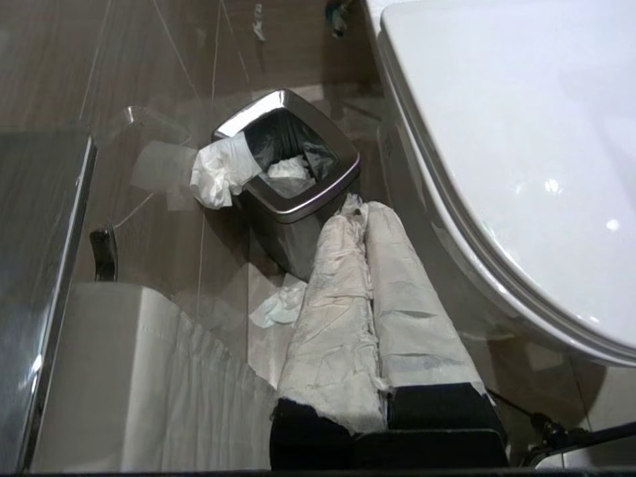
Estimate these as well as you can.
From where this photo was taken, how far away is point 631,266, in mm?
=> roughly 398 millimetres
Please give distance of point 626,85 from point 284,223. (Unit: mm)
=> roughly 463 millimetres
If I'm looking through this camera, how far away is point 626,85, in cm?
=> roughly 48.5 centimetres
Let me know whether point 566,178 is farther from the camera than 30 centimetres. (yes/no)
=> yes
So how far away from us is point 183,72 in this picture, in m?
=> roughly 0.633 metres
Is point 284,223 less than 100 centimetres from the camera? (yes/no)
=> yes
